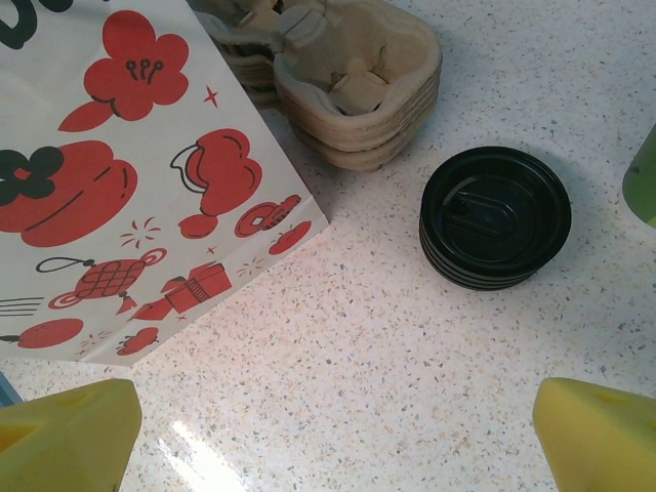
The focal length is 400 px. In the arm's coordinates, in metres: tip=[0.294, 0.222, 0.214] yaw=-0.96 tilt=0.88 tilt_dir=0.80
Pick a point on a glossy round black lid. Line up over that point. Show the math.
Glossy round black lid: pixel (495, 207)
Where the gripper would land: (400, 411)
Error right in the image ≈ 0.075 m
Error up in the image ≈ 0.125 m
Image right, in the arm's axes = (cos(yaw), sin(yaw)) = (cos(-0.96), sin(-0.96)) = (0.574, -0.819)
Image up, in the arm's axes = (-sin(yaw), cos(yaw)) = (0.819, 0.574)
Move = error right × image right + error up × image up = 0.075 × (0.574, -0.819) + 0.125 × (0.819, 0.574) = (0.145, 0.010) m
Target = tip + move = (0.294, 0.222) + (0.145, 0.010) = (0.439, 0.232) m
Distance to move = √(0.145² + 0.010²) = 0.145 m
Lined up before moving (within 0.02 m)? 0.145 ≥ 0.02, so no
